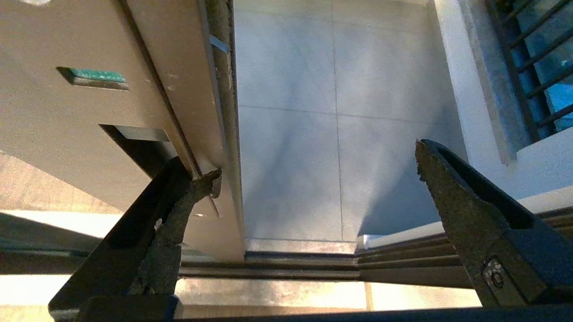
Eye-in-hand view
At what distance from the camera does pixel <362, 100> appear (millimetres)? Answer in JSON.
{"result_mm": 1454}
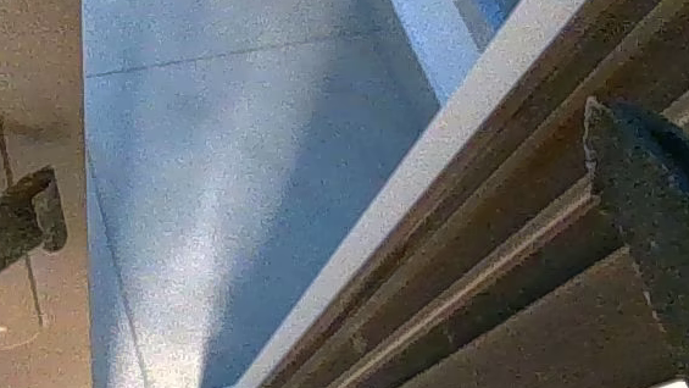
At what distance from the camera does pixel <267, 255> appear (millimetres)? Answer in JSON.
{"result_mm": 1299}
